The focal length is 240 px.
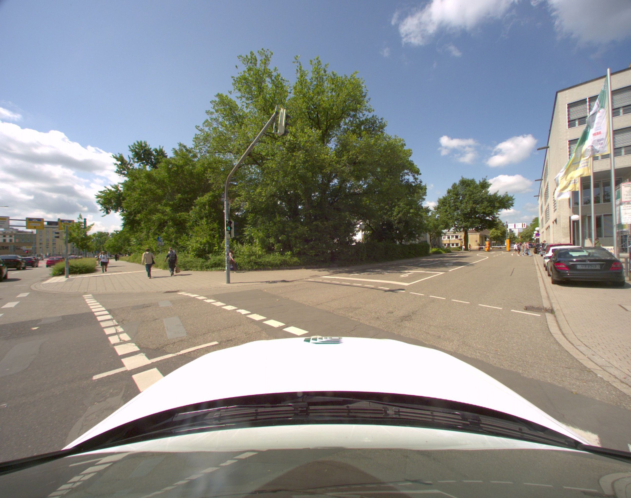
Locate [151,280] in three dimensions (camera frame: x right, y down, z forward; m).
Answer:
(-9.32, 1.81, 13.07)

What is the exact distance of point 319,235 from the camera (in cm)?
1930

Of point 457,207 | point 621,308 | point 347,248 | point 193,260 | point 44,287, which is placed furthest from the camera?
point 457,207

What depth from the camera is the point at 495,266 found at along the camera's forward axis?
16.4 meters

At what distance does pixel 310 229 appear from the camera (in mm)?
20271

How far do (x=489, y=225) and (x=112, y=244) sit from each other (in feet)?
330

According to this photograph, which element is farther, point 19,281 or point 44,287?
point 19,281

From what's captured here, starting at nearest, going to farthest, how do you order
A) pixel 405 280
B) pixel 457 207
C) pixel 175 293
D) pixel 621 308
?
1. pixel 621 308
2. pixel 175 293
3. pixel 405 280
4. pixel 457 207

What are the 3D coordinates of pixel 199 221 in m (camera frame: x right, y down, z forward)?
(-10.38, -2.22, 20.40)

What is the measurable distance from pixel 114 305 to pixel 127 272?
14.3m

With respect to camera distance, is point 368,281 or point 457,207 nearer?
point 368,281

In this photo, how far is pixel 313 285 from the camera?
10265mm

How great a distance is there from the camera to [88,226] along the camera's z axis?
85.3 feet

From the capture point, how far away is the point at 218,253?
18319mm

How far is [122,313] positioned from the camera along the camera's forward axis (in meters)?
5.91

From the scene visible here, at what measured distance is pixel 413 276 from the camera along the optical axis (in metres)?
12.0

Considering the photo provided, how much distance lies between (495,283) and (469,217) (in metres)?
59.5

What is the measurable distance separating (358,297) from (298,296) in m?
1.95

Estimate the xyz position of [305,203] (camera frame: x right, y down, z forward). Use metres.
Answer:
(-1.25, -3.71, 20.17)

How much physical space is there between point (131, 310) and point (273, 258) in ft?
39.1

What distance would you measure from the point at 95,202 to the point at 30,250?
5990cm

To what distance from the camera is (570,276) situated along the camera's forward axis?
844 centimetres
